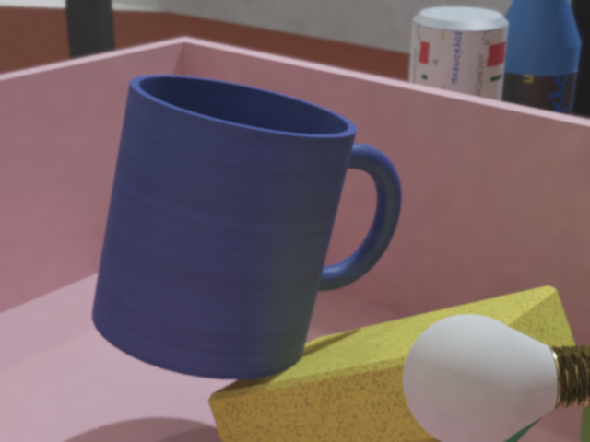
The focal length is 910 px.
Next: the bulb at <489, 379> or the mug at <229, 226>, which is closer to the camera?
The bulb
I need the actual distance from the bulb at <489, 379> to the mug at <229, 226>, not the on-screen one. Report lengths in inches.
4.0 inches
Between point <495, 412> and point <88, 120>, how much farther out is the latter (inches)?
9.6 inches
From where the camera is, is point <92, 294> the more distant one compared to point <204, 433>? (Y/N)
Y
